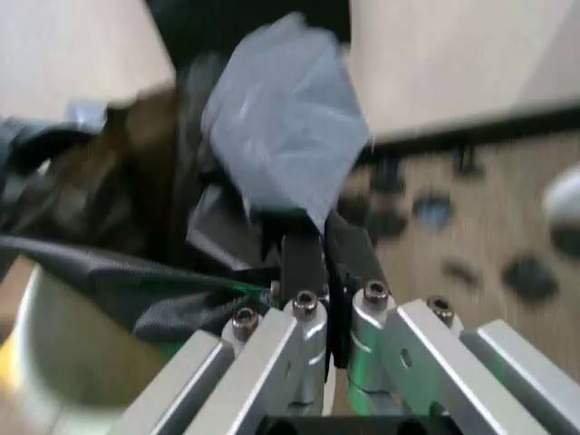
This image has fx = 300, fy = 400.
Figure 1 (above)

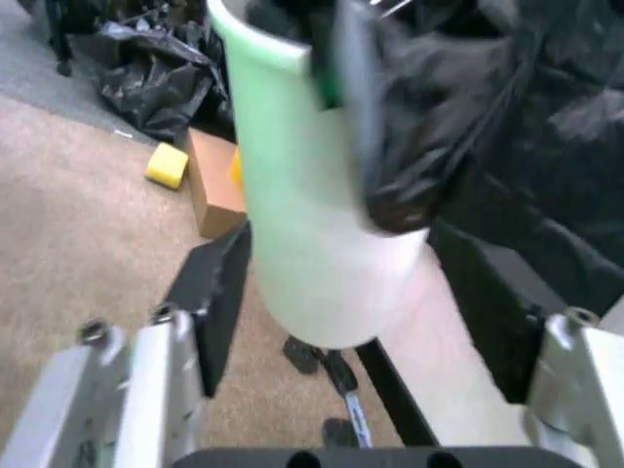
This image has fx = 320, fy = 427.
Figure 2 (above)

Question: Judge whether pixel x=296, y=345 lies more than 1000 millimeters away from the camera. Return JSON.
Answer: {"answer": false}

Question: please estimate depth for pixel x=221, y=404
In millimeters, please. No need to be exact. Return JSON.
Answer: {"answer_mm": 419}

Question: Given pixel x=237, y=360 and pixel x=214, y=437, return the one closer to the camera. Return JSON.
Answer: {"answer": "pixel x=214, y=437"}

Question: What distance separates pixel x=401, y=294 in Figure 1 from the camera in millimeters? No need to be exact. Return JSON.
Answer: {"answer_mm": 448}

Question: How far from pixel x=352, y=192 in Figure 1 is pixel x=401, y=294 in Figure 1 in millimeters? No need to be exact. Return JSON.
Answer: {"answer_mm": 188}

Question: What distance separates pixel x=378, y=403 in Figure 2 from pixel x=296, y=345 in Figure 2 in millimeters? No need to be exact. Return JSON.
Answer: {"answer_mm": 160}

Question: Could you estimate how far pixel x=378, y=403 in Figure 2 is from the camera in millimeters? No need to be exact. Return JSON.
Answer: {"answer_mm": 544}

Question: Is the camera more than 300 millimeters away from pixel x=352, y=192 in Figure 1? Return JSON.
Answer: {"answer": true}

